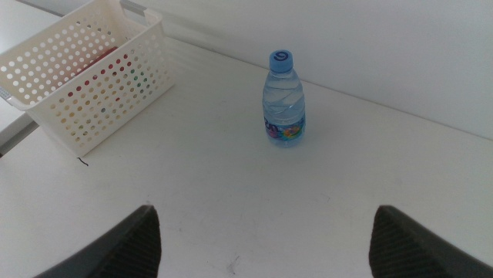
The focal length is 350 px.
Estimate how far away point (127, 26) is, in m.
0.692
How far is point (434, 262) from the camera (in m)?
0.081
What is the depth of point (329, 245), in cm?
47.0
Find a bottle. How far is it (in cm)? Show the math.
Position in the image: (283, 100)
Opposite edges: (263, 98), (303, 98)
Size in the image = 303 - 263 = 40 px
Real size ~ 5.9 cm
Distance from the camera = focal length * real size / size in the image = 350 * 5.9 / 40 = 51.6 cm
